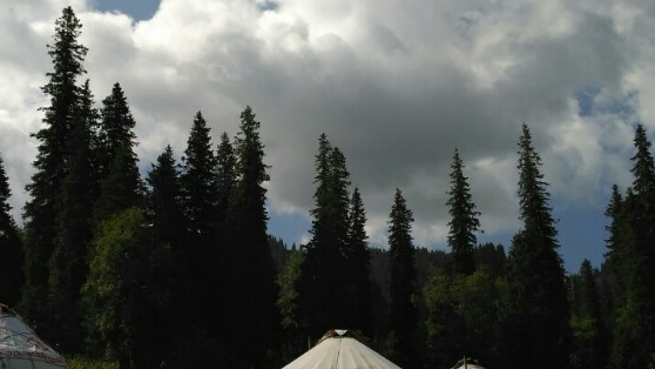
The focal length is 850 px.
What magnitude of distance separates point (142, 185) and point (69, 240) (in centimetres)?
683

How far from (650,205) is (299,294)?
3014cm

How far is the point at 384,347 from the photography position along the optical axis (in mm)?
61870

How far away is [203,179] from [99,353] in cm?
1739

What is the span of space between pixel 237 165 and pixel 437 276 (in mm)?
18509

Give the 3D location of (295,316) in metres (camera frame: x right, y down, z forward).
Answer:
(-2.53, 10.12, 65.22)

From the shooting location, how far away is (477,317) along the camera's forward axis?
65706mm

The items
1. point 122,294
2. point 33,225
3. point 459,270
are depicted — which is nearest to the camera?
point 122,294

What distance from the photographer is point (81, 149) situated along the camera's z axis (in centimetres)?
6200

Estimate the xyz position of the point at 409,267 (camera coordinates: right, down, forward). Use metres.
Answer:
(7.08, 7.27, 75.87)

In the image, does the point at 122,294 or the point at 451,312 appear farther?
the point at 451,312

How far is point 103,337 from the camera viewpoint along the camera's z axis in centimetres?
5210

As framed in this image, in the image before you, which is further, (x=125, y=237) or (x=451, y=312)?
(x=451, y=312)

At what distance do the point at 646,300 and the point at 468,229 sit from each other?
15212mm

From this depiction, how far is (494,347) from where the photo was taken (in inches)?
2561

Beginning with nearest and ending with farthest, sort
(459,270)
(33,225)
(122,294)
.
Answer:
(122,294) < (33,225) < (459,270)

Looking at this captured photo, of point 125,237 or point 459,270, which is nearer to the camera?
point 125,237

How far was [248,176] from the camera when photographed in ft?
220

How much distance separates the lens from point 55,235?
61.8 meters

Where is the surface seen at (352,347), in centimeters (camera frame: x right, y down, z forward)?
(96, 646, 3410)

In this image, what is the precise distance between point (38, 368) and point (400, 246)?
44550 mm

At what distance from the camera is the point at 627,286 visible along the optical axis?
7284 centimetres

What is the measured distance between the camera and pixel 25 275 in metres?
64.1
